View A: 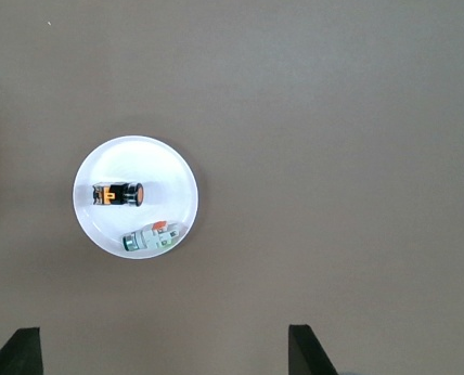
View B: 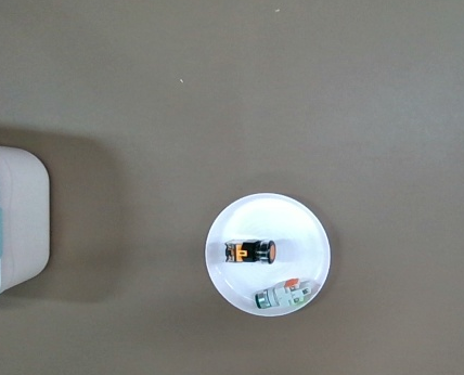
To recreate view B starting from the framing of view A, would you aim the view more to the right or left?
left
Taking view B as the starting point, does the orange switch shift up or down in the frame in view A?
up
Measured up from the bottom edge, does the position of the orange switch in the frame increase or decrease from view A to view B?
decrease
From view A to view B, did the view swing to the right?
no
